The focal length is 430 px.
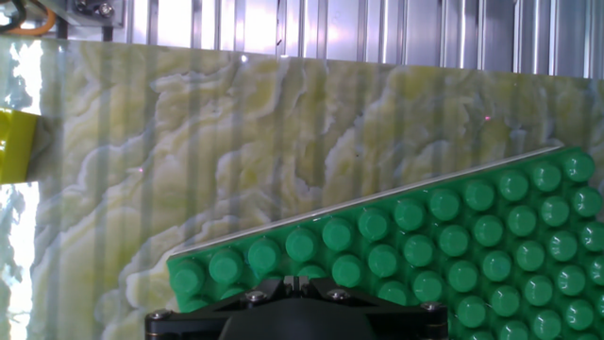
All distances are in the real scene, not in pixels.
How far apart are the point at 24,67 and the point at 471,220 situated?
41.9 cm

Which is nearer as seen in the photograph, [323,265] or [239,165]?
[323,265]

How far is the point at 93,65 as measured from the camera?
39.1cm

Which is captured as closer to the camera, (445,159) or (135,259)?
(135,259)

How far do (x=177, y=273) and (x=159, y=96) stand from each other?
16.5cm

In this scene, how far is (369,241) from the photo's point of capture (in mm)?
361

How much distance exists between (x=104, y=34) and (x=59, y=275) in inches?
8.78

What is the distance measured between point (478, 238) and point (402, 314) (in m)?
0.26

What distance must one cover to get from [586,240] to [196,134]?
364mm

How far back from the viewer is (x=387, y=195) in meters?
0.40

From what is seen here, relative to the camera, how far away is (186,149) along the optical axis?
0.40 metres

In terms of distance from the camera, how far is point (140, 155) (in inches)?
15.59

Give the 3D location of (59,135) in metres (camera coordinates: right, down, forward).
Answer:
(-0.222, -0.028, 0.388)

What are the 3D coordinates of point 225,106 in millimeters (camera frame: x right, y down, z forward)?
(-76, -57, 404)

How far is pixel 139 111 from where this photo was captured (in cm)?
39.6

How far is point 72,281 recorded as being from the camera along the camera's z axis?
390 millimetres

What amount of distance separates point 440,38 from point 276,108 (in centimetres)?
18.1

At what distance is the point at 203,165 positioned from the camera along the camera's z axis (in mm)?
402

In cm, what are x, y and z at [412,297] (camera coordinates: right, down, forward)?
(9.2, 11.3, 36.5)

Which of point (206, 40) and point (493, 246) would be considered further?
point (206, 40)

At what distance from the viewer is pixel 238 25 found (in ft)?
1.34
